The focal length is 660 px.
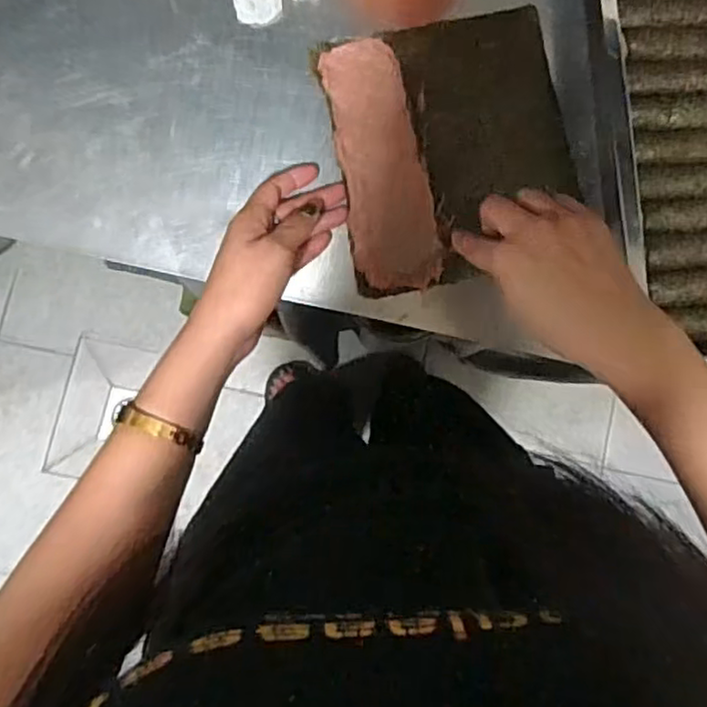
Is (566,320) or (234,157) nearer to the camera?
(566,320)

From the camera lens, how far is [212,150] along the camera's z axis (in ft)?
1.57

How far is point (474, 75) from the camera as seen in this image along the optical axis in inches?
18.88

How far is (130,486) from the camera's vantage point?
0.37 meters

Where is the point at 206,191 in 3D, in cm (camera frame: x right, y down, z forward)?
(-10.8, -12.2, 48.2)

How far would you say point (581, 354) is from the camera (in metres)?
0.35

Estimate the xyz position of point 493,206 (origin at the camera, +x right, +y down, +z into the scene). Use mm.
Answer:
(87, -93, 396)

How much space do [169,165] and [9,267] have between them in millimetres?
907

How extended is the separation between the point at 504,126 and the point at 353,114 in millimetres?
118

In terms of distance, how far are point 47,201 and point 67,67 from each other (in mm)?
100

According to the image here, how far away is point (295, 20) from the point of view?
0.47 m

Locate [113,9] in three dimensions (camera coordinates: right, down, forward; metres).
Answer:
(-0.177, -0.254, 0.461)

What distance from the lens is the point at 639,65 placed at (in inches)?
18.15

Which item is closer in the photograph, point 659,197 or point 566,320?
point 566,320

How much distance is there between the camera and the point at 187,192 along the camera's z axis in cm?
48.0

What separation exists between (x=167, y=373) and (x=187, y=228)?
14.2 centimetres

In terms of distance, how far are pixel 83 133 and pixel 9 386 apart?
97.4cm

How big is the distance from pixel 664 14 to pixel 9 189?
506 mm

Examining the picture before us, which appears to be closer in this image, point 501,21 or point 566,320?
point 566,320

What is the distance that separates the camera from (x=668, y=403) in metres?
0.33

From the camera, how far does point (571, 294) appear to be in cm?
34.8
